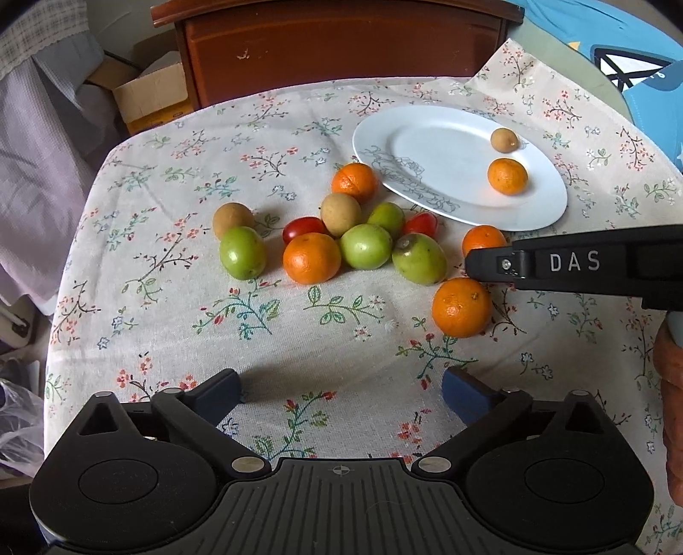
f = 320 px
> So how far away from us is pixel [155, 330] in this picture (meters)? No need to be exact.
0.17m
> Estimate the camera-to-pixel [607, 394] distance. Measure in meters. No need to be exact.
0.14m
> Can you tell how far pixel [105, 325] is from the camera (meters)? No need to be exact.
0.17m
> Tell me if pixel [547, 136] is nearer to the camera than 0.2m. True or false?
false
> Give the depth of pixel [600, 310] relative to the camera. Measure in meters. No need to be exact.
0.18m
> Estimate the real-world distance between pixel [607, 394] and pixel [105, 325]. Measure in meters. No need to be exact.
0.33m
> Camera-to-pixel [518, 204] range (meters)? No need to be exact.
0.23m
